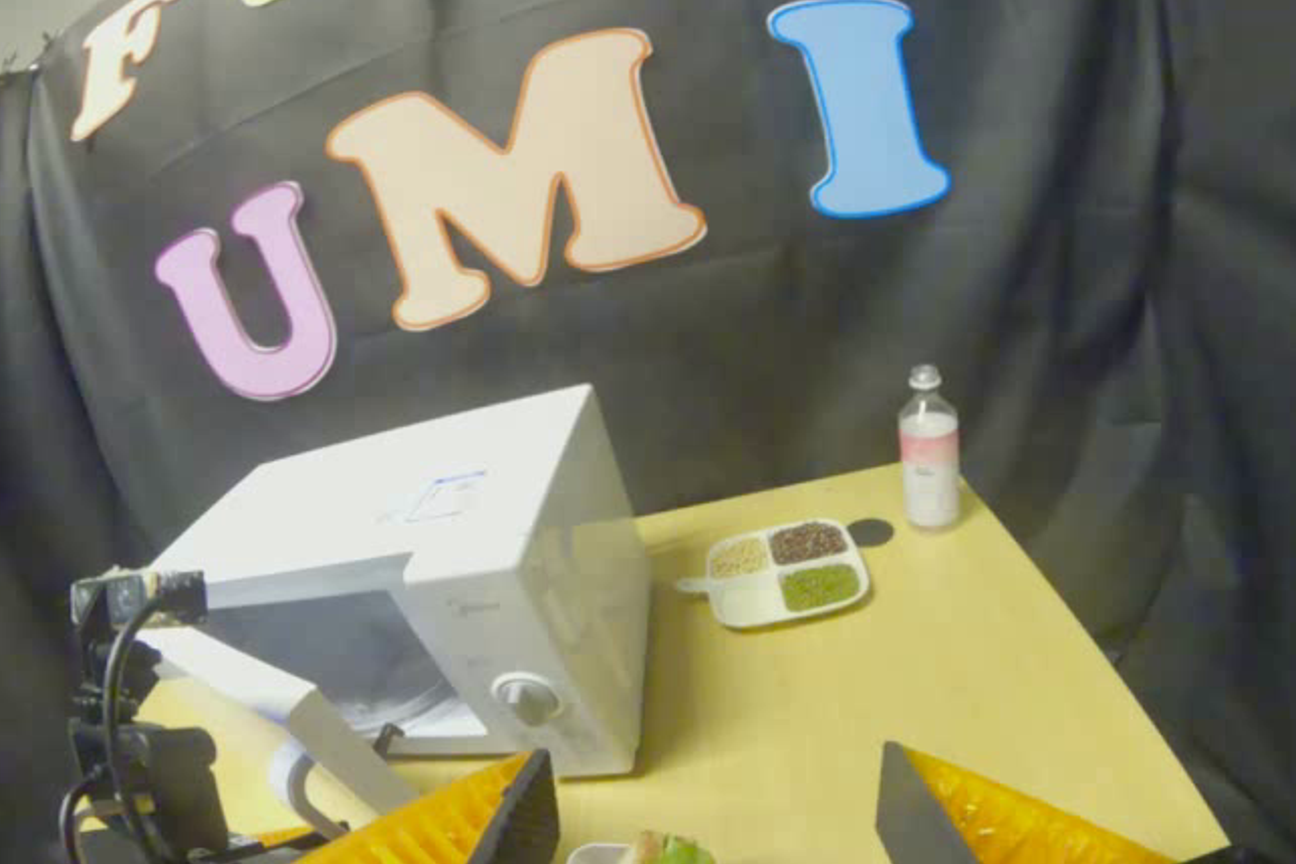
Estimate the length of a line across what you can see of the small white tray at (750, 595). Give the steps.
True size ≈ 15.9 cm
Edges: (699, 594), (859, 555)
Size in the image = √((859 − 699)² + (594 − 555)²) = 165 px
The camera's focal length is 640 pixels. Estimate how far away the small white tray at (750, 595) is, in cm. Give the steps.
Depth = focal length × true size / size in the image = 640 × 15.9 / 165 = 61.7 cm
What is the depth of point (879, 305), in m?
0.644
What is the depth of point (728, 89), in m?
0.516
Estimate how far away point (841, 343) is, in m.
0.666
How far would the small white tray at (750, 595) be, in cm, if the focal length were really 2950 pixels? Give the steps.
Depth = focal length × true size / size in the image = 2950 × 15.9 / 165 = 284.3 cm
